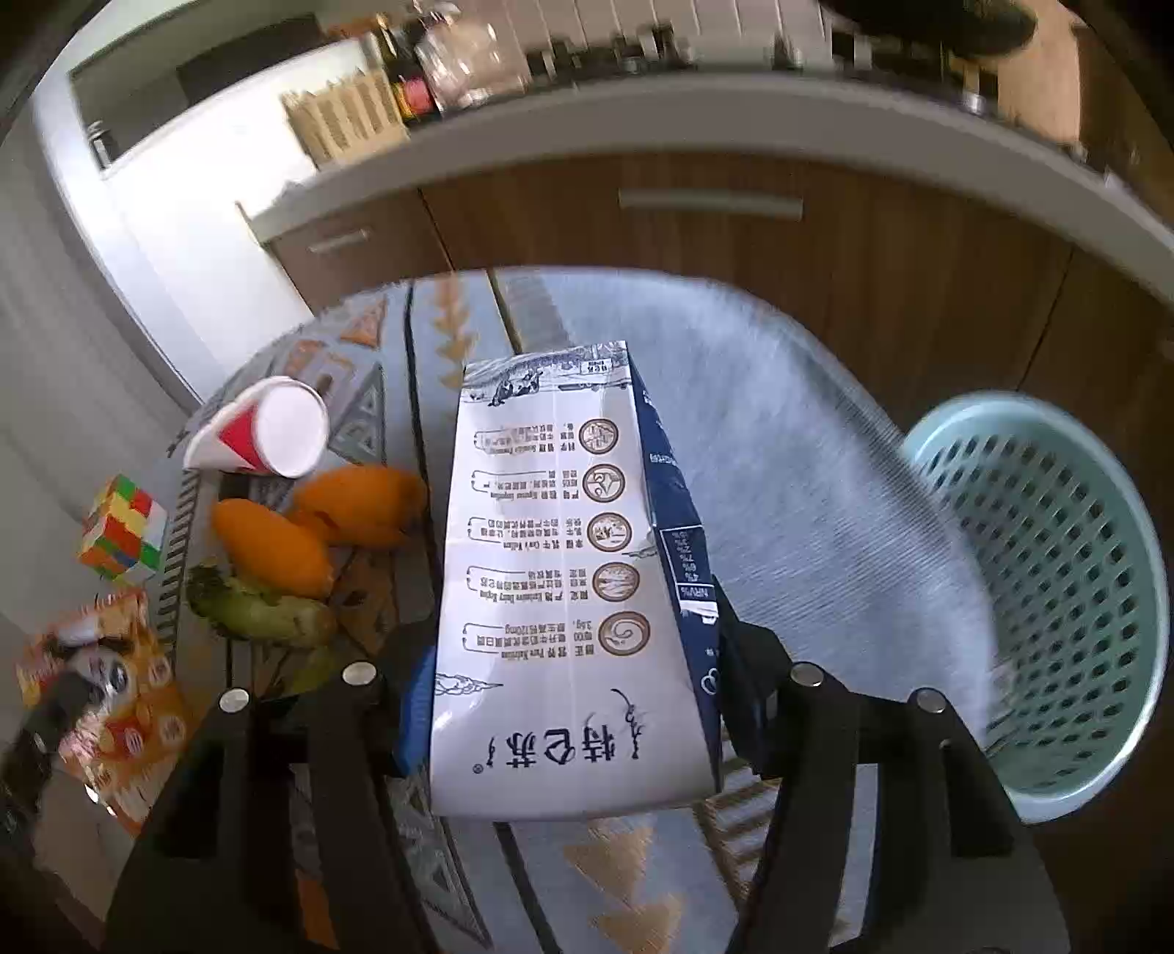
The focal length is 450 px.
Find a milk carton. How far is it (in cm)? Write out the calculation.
Location: (566, 588)
Edges: (443, 585), (710, 577)
Apparent span = √((710 − 443)² + (585 − 577)²) = 267 px
Physical span ≈ 6.0 cm
Distance from the camera = focal length × physical span / apparent span = 450 × 6.0 / 267 = 10.1 cm
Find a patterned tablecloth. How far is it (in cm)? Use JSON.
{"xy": [808, 478], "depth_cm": 15.8}
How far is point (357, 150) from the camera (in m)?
0.541
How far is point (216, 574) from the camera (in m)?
0.150
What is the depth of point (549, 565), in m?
0.099
